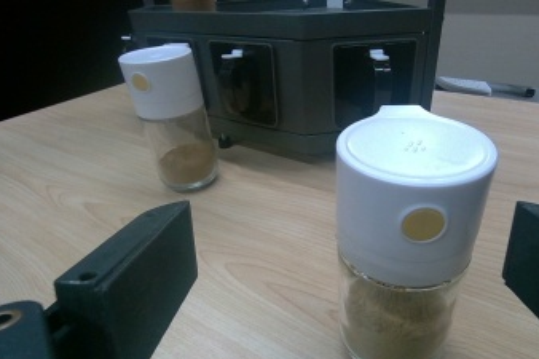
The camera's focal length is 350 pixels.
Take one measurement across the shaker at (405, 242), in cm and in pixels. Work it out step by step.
Physical span ≈ 5.6 cm
Opposite edges: (337, 224), (468, 259)
Span in the image = √((468 − 337)² + (259 − 224)²) = 136 px
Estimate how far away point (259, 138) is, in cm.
41.3
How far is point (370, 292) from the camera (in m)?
0.154
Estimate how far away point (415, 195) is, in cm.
11.9
